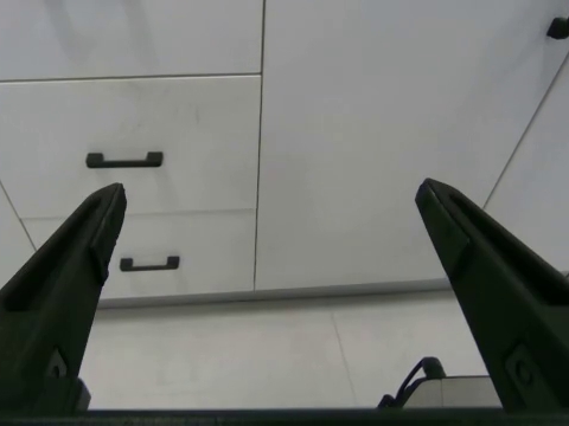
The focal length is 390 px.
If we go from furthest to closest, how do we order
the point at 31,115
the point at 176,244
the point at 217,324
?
the point at 217,324 > the point at 176,244 > the point at 31,115

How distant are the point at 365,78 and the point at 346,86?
0.025 metres

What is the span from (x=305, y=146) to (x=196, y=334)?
17.91 inches

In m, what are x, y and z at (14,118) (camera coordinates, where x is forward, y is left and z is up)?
(0.460, 0.343, 0.120)

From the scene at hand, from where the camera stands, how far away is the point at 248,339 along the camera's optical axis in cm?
77.6

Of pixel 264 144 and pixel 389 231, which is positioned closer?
pixel 264 144

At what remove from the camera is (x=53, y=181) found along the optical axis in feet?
1.714

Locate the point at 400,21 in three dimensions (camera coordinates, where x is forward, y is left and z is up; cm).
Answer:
(46.3, -13.2, 22.1)

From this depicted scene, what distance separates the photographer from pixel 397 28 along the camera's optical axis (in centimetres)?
46.8

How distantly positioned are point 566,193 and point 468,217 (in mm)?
727

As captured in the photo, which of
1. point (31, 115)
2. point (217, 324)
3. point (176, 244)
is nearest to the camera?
point (31, 115)

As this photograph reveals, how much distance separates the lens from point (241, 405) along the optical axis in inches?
26.95

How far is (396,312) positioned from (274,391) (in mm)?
318

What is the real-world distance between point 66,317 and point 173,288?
0.652m

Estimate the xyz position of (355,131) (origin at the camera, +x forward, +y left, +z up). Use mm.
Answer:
(551, -96, 113)

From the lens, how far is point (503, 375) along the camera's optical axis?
9.1 cm

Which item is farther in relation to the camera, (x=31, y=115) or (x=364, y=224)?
(x=364, y=224)

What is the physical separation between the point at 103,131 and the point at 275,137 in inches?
9.00

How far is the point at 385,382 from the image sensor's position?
0.744 m

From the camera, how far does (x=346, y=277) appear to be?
759mm

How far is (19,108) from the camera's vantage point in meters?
0.452

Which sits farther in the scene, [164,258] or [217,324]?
[217,324]

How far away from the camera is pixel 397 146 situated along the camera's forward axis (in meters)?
0.578
